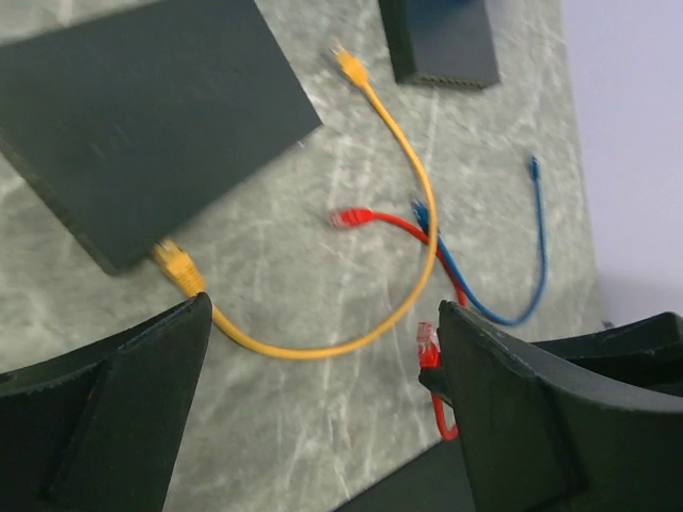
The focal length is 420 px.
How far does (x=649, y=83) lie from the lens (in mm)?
633

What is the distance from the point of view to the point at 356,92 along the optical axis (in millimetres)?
337

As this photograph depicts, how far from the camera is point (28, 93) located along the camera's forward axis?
0.170m

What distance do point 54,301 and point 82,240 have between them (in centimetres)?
3.1

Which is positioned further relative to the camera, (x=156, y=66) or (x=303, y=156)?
(x=303, y=156)

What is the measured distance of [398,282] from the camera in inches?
13.82

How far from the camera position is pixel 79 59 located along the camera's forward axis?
0.183 meters

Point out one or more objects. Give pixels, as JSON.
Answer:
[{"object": "red cable", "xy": [392, 220]}, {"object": "yellow cable", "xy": [424, 175]}]

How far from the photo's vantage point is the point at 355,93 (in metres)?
0.336

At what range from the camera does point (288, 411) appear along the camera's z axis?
269 millimetres

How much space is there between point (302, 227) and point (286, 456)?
14.9 centimetres

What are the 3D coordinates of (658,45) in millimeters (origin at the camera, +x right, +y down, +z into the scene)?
(478, -320, 621)

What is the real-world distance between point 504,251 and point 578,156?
0.326 metres

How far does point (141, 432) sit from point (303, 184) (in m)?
0.216

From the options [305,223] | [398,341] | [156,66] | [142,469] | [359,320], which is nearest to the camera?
[142,469]

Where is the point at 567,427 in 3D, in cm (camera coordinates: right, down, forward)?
(3.6, 2.7, 6.5)

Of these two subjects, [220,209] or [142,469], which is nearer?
[142,469]

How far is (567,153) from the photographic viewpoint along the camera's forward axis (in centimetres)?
64.7
